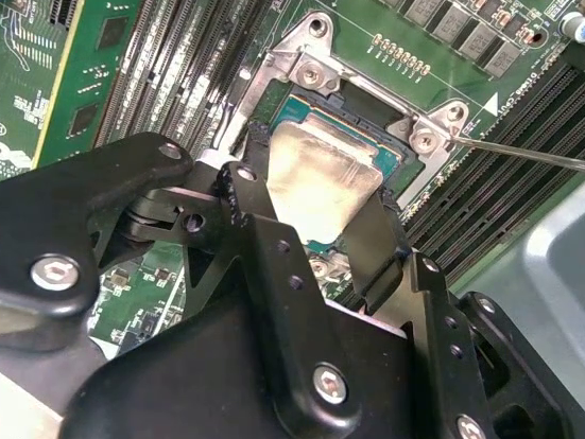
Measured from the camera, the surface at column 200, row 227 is 10.5 centimeters away.
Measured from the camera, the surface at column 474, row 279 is 19.1 centimeters away.
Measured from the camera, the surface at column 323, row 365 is 6.5 centimeters away.
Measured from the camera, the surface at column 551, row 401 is 9.0 centimeters away.
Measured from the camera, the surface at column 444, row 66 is 13.5 centimeters away.
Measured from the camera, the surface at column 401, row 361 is 8.6 centimeters away.
